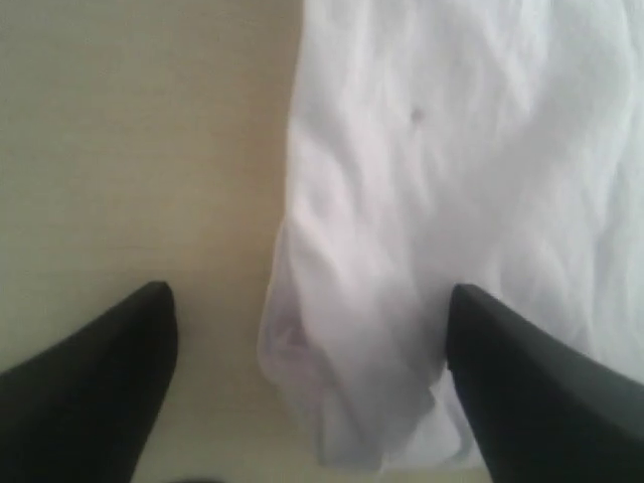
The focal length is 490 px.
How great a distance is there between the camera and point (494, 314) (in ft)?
0.35

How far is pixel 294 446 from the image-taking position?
0.458ft

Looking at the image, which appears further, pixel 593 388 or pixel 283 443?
pixel 283 443

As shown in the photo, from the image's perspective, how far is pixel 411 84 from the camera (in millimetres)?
135

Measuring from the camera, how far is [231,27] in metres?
0.14

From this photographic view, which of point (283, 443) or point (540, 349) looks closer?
point (540, 349)

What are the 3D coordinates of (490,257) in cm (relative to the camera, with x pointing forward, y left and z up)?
(14.0, -4.8, -1.1)

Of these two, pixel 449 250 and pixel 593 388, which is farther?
pixel 449 250

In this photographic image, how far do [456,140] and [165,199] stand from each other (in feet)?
0.27

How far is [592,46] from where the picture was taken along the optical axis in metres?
0.14

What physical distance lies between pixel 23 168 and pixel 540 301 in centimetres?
14.3

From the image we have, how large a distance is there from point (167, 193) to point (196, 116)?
0.02 m

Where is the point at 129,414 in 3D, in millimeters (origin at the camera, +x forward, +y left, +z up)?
(100, 38, -39)

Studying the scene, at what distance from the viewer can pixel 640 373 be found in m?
0.16

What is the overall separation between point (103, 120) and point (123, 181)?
0.02m

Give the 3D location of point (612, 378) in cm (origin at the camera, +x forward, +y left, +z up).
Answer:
(8.1, -4.7, -2.6)

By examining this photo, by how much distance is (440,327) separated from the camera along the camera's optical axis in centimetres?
13.8

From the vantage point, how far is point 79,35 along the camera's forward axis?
130mm

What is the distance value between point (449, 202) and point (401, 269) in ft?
0.07

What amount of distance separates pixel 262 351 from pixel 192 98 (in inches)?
2.86

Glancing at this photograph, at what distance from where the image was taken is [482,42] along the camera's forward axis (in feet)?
0.44
